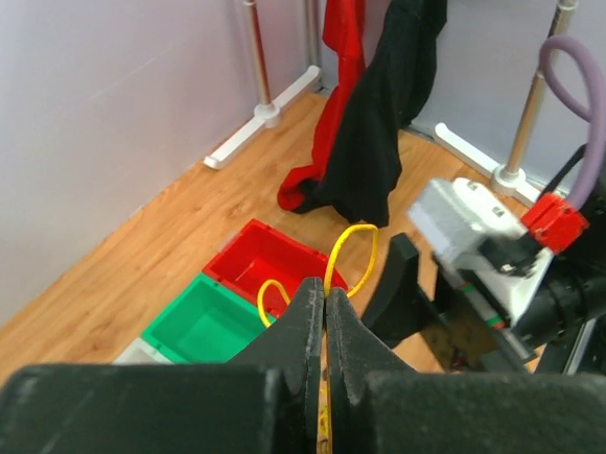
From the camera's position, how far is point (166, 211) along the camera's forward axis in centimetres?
84.3

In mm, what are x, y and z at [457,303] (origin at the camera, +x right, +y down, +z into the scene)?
(85, 42, 245)

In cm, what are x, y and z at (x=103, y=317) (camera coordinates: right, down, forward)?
(-31.0, 14.2, 71.7)

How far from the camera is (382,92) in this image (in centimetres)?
52.9

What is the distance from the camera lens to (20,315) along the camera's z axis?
2.396ft

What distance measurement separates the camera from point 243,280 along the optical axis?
29.06 inches

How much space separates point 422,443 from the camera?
0.030 m

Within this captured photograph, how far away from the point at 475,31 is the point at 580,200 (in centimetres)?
68.4

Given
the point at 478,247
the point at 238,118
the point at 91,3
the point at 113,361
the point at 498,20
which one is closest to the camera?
the point at 478,247

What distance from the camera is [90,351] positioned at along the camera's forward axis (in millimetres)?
685

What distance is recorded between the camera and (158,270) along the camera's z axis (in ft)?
2.512

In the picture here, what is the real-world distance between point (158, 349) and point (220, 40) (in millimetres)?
549

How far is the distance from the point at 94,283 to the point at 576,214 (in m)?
0.740

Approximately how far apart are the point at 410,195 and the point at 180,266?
42.7cm

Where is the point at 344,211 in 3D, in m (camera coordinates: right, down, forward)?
(0.070, -0.026, 0.756)

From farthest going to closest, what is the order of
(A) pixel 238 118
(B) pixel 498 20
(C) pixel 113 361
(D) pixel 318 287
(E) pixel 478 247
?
1. (A) pixel 238 118
2. (B) pixel 498 20
3. (C) pixel 113 361
4. (E) pixel 478 247
5. (D) pixel 318 287

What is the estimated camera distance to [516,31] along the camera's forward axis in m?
0.732

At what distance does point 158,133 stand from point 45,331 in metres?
0.369

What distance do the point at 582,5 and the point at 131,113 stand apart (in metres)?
0.714

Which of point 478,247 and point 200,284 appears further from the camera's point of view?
point 200,284

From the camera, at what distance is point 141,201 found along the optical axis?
84.3 centimetres

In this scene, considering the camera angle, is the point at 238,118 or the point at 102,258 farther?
the point at 238,118
